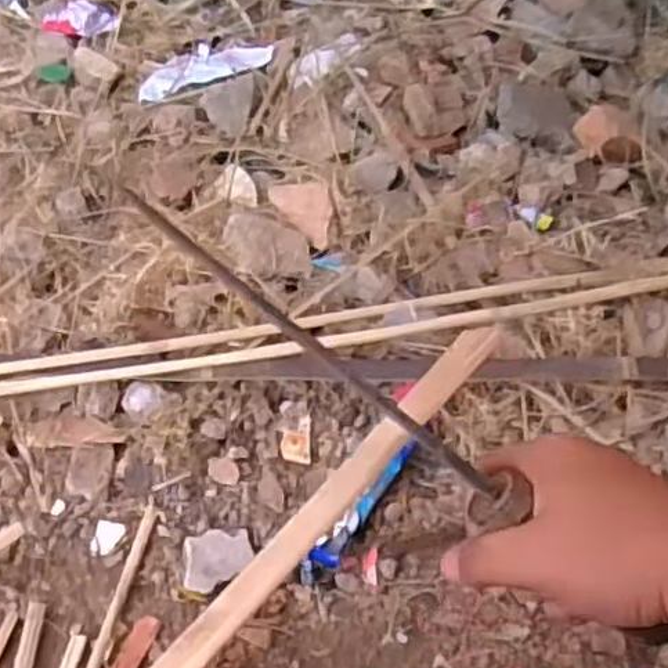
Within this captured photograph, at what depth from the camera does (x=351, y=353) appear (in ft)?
3.092

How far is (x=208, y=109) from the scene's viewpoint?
1113 millimetres

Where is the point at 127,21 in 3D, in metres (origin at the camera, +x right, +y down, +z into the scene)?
(-0.305, -0.460, 1.261)

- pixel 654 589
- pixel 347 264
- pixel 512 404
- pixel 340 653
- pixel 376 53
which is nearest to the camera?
pixel 654 589

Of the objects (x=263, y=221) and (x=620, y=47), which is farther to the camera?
(x=620, y=47)

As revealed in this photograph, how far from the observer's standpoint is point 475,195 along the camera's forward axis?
103.4 centimetres

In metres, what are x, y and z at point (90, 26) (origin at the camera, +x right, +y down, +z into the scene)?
(-0.345, -0.434, 1.205)

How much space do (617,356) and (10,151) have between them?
0.783 metres

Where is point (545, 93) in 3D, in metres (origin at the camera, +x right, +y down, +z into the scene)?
(0.267, -0.304, 1.115)

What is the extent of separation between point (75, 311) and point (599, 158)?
2.126 feet

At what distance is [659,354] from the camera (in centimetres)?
89.9

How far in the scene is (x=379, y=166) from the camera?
1044 millimetres

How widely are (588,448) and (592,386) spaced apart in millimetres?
521

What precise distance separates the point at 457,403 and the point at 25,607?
1.559ft

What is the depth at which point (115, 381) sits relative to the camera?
907 mm

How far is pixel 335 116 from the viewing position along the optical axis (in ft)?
3.667

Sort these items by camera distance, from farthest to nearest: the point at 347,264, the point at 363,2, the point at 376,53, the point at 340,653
1. the point at 363,2
2. the point at 376,53
3. the point at 347,264
4. the point at 340,653

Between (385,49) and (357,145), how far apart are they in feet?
0.525

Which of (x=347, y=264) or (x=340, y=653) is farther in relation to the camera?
(x=347, y=264)

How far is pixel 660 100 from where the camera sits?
1162 mm

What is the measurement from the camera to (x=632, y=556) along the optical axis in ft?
1.141

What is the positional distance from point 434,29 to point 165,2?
39.8cm

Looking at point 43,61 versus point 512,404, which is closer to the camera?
point 512,404
